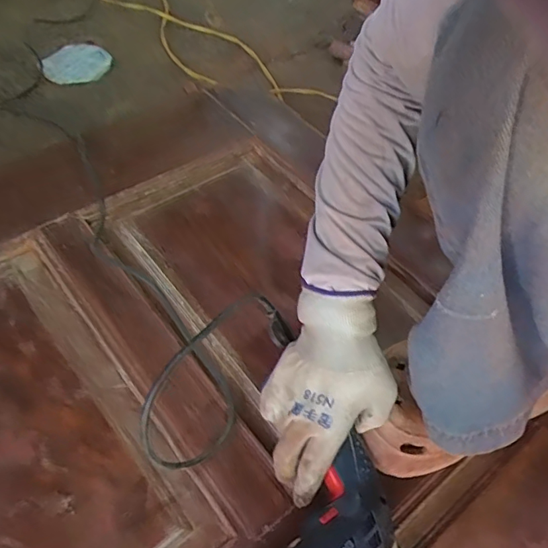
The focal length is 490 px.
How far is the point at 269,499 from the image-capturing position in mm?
444

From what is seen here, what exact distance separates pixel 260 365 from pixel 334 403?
171 millimetres

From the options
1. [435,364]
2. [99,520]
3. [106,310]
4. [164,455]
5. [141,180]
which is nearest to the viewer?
[435,364]

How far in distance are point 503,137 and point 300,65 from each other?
1035 mm

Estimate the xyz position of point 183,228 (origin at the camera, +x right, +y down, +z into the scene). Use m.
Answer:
(-0.118, -0.059, 0.647)

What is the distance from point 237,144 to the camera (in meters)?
0.75

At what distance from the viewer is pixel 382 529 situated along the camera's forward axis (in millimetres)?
382

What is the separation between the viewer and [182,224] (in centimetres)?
65.3

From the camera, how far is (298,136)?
77.1 cm

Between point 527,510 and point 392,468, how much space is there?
13.6cm

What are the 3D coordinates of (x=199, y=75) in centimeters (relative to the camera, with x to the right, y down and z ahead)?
(-16.2, -43.3, 108.5)

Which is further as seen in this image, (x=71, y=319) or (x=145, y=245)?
(x=145, y=245)

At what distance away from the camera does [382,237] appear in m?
0.38

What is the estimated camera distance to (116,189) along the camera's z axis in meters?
0.68

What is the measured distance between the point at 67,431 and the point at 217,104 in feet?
1.75

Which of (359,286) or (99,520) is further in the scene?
(99,520)

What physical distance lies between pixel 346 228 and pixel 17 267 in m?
0.43

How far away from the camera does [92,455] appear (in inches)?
18.37

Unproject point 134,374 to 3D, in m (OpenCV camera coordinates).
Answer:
(-0.147, 0.105, 0.518)

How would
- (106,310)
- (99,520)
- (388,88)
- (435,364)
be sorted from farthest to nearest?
(106,310), (99,520), (388,88), (435,364)

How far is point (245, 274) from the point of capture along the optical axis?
607 millimetres

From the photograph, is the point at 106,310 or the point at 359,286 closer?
the point at 359,286

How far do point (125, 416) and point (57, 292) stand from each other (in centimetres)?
18.4
